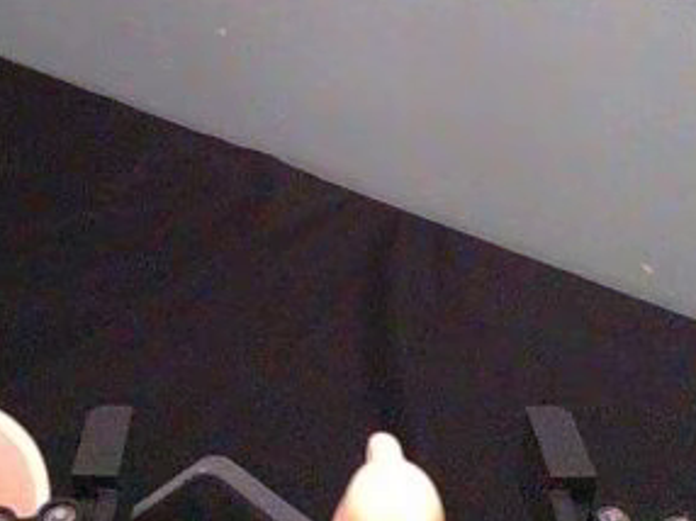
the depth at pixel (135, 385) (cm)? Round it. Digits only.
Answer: 43
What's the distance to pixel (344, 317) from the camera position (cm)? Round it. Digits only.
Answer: 46
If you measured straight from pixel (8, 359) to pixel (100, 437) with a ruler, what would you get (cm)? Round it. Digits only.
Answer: 33
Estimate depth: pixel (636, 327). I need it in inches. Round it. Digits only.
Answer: 17
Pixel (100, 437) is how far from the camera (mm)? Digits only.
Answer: 152
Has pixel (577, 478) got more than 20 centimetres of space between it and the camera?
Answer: no
